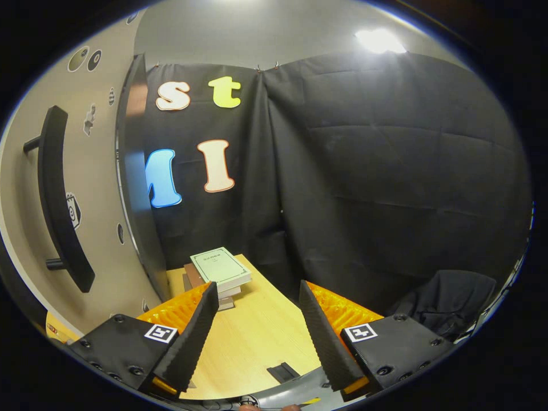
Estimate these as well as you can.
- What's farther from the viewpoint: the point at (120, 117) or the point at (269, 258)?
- The point at (269, 258)
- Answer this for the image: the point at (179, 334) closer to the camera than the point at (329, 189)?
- Yes
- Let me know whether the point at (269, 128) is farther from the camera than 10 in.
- Yes
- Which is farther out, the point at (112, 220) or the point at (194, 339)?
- The point at (112, 220)
